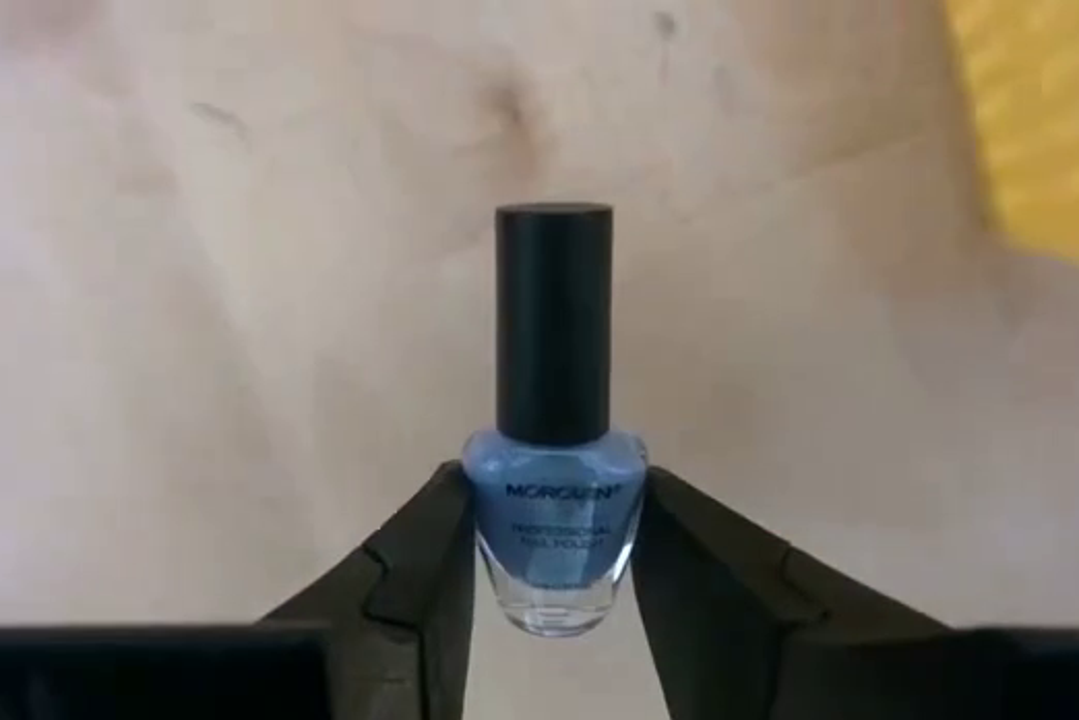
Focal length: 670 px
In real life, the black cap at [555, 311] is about 0.032 m long.
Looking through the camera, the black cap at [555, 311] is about 0.088 m away.
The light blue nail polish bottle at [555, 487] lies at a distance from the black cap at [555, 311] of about 0.024 m.
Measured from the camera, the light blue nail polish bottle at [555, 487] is 0.091 m away.
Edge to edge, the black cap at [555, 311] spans 0.016 m.
